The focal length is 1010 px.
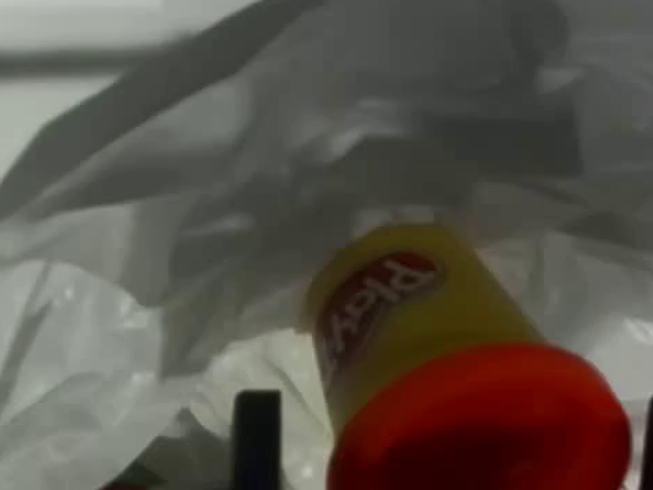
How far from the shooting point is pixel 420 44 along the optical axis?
0.179 metres

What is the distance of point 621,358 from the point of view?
227 mm

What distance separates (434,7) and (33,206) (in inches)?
3.14

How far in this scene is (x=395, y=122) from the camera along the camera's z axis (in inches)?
7.30

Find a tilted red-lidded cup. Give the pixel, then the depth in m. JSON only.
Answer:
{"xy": [478, 471], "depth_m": 0.171}

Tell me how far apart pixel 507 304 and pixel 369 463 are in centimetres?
3.8

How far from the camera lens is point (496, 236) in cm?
20.4

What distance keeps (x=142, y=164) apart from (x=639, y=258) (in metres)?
0.106

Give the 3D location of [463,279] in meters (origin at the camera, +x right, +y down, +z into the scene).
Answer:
(0.024, 0.006, 0.183)

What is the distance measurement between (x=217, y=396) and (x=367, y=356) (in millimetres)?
50

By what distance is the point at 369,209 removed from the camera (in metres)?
0.195

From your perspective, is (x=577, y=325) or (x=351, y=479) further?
(x=577, y=325)

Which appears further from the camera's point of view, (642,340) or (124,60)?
(642,340)

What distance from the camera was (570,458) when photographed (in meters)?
0.171

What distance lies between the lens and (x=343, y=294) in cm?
19.0

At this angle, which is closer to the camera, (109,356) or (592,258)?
(109,356)

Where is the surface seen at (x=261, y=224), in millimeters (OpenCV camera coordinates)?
(-12, -4, 187)

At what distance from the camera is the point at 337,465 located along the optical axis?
6.56 inches
